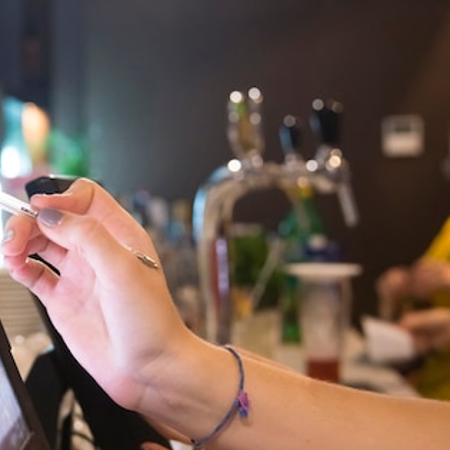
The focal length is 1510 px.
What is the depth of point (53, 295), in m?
1.104
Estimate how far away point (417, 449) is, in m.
1.079
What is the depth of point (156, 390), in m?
1.061
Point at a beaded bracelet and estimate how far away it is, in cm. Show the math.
Position in the image: (235, 407)
Edge pixels: (200, 447), (243, 362)
Apparent size = √((243 - 200)² + (447 - 362)²) = 95 px
Physical size ≈ 6.8 cm
Depth = focal length × physical size / apparent size = 1510 × 6.8 / 95 = 108.1 cm
